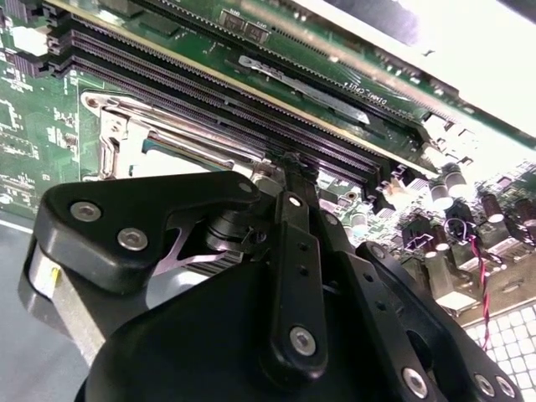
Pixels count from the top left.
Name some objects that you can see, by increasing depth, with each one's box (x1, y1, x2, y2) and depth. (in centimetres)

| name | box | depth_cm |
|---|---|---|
| green computer motherboard | [0, 0, 536, 249] | 10.8 |
| black RAM slot | [50, 49, 368, 185] | 13.2 |
| cylindrical capacitor | [445, 170, 469, 198] | 14.3 |
| red and black wire | [471, 237, 491, 351] | 14.7 |
| cylindrical capacitor | [430, 183, 453, 210] | 14.8 |
| cylindrical capacitor | [481, 194, 504, 224] | 14.9 |
| cylindrical capacitor | [515, 198, 536, 228] | 14.9 |
| cylindrical capacitor | [431, 224, 450, 251] | 16.8 |
| cylindrical capacitor | [350, 212, 368, 237] | 17.0 |
| cylindrical capacitor | [423, 239, 437, 259] | 17.1 |

